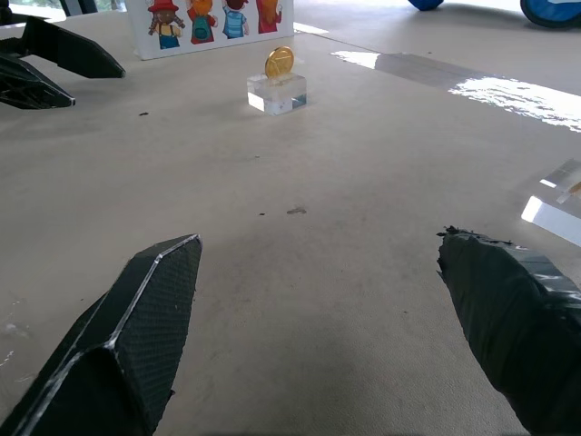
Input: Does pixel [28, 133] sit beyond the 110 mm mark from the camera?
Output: yes
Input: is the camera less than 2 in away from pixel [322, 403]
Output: no
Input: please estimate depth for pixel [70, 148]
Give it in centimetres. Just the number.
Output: 22.7
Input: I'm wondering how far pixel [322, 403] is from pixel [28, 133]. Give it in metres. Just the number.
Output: 0.258
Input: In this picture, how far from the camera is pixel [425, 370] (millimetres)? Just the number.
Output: 110
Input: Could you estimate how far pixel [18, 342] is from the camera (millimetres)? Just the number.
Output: 126
